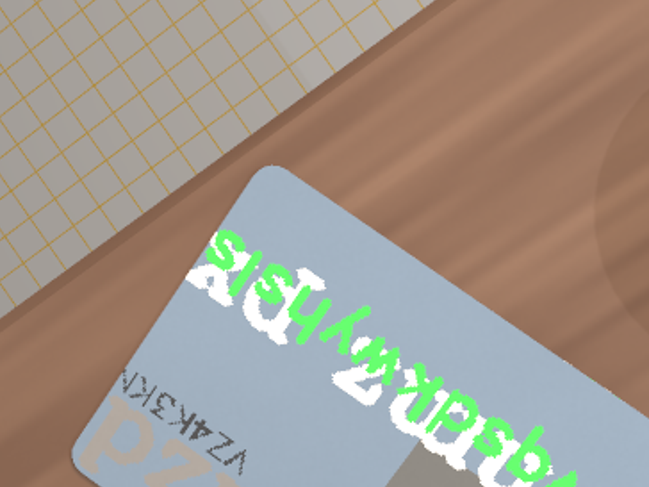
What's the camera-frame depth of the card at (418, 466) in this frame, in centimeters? The distance from the camera to the card at (418, 466) is 13 cm.
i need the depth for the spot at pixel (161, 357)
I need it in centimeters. By my estimate, the spot at pixel (161, 357) is 14 cm from the camera.
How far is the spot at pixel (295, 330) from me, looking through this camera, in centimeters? The spot at pixel (295, 330) has a depth from the camera of 13 cm.
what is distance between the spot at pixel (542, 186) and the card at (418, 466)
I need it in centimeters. The 3D distance between the spot at pixel (542, 186) and the card at (418, 466) comes to 4 cm.
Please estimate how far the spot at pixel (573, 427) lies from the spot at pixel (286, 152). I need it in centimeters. The distance from the spot at pixel (573, 427) to the spot at pixel (286, 152) is 5 cm.
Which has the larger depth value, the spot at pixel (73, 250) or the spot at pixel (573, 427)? In terms of distance to the camera, between the spot at pixel (73, 250) and the spot at pixel (573, 427) the larger belongs to the spot at pixel (73, 250).
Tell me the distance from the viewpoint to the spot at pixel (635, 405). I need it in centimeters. The spot at pixel (635, 405) lies at roughly 13 cm from the camera.
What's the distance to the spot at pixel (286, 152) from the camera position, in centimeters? The z-distance from the camera to the spot at pixel (286, 152) is 13 cm.
